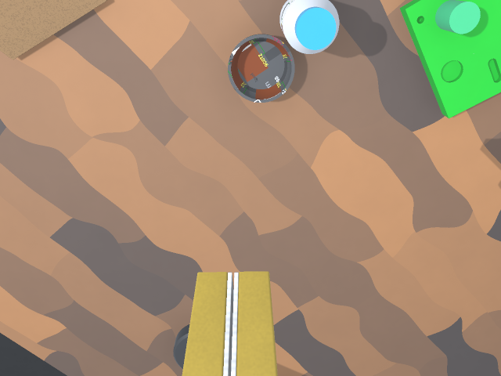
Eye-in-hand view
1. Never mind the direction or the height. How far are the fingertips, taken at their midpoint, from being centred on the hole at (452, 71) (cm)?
20 centimetres.
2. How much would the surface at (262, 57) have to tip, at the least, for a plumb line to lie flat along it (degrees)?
90°.
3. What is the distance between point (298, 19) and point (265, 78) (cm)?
11 centimetres.
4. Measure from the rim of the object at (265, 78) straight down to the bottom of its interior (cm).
2 centimetres.
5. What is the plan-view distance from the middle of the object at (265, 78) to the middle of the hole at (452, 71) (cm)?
18 centimetres.
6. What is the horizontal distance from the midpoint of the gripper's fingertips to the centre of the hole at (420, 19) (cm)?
16 centimetres.
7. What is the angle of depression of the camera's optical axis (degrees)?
63°.
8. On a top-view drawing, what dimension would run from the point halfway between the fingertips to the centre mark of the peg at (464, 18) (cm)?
19 centimetres.
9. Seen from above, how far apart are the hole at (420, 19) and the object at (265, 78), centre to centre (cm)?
15 centimetres.
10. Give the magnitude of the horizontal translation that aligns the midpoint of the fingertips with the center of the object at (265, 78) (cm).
1 centimetre.
